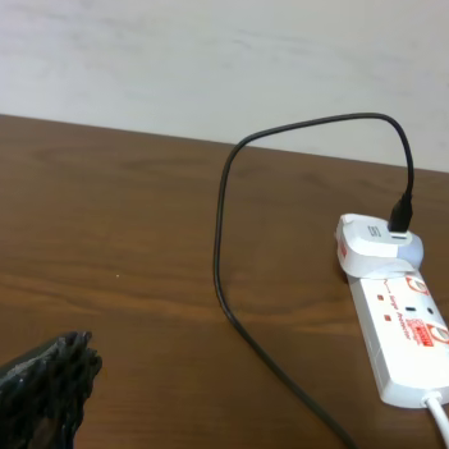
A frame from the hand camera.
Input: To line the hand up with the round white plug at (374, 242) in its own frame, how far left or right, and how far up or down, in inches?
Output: 2.7 inches right, 3.5 inches down
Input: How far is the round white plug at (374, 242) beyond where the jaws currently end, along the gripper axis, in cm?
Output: Approx. 23.0 centimetres
